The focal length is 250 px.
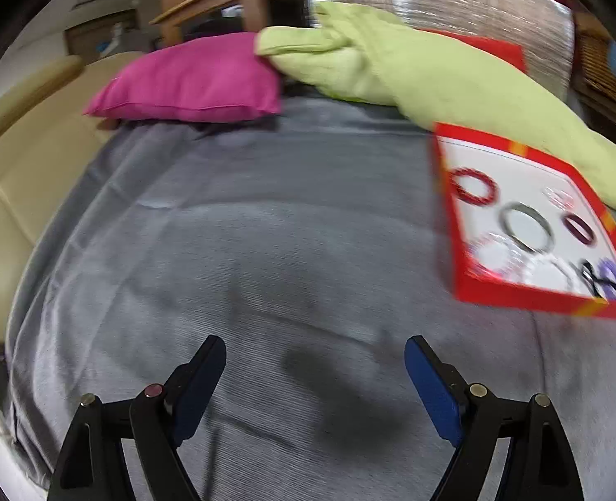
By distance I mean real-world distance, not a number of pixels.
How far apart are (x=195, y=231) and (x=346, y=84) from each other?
300 mm

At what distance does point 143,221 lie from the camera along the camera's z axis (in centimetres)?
27.4

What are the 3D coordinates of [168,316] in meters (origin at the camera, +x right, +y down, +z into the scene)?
(-0.107, 0.048, 0.168)

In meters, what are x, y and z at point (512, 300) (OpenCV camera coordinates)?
(0.140, 0.031, 0.129)

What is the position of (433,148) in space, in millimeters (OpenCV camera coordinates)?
(164, -138, 287)

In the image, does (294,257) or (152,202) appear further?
(152,202)

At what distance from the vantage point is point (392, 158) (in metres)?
0.287

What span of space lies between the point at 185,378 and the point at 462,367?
0.143 m

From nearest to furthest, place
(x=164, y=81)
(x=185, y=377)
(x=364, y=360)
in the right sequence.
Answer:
(x=185, y=377) < (x=364, y=360) < (x=164, y=81)

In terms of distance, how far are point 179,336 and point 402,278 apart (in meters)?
0.162

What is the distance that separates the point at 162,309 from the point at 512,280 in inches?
10.83

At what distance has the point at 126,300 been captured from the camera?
186 millimetres

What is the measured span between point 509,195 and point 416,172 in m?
0.114

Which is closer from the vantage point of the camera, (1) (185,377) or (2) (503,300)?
(1) (185,377)

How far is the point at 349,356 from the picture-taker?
0.134 metres

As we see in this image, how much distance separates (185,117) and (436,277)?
450 millimetres

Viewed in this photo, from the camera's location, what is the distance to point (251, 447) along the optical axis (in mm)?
103

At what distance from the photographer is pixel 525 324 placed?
4.89 inches

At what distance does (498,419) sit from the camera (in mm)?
46

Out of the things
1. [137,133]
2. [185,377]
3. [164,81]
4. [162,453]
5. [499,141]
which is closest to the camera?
[162,453]

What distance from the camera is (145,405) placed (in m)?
0.056

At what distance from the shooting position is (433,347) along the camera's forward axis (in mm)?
129

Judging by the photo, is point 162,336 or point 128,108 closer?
point 162,336
